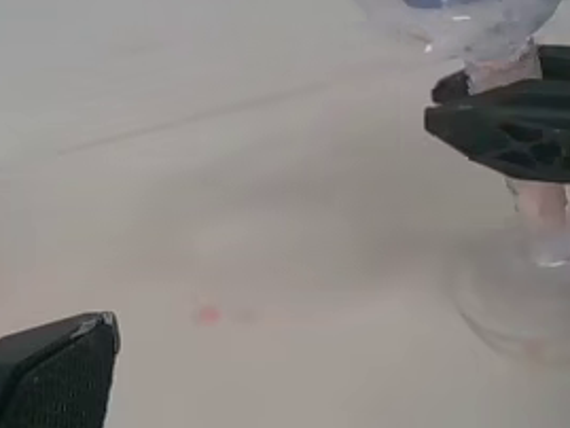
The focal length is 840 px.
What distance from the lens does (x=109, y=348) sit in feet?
0.330

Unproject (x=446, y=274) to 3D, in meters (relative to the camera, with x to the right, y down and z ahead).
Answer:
(0.053, 0.020, 0.269)

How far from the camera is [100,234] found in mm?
280

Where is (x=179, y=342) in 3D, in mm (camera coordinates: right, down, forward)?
(-30, 37, 239)

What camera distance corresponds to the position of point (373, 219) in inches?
11.51

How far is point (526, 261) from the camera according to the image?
276 millimetres

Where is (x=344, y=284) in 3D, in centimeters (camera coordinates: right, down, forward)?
(1.9, 2.3, 26.4)

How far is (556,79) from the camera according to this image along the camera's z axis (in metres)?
0.215

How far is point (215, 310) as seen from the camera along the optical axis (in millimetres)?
251

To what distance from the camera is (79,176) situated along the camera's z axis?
0.308 meters

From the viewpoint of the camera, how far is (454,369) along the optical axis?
9.22 inches

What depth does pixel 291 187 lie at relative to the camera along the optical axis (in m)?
0.307
